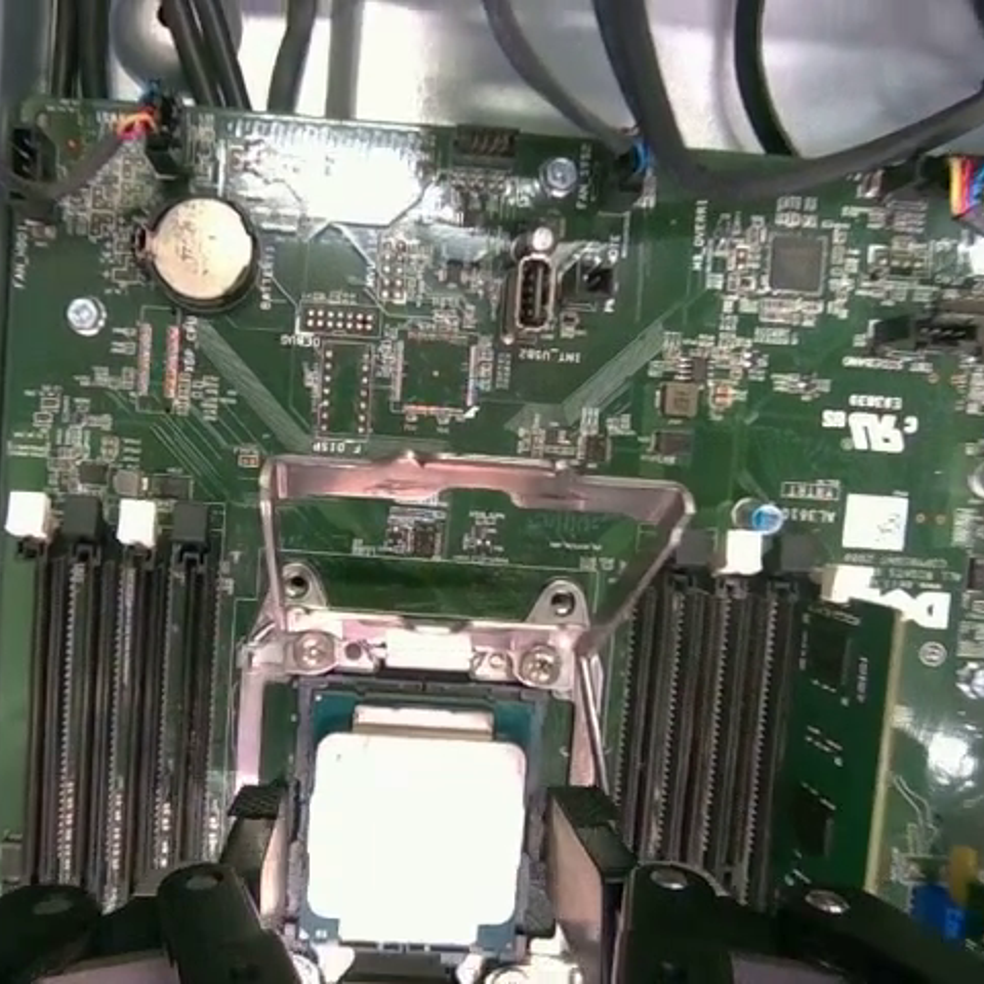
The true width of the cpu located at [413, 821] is 1.7 in.
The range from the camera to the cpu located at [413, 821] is 6.4 in.
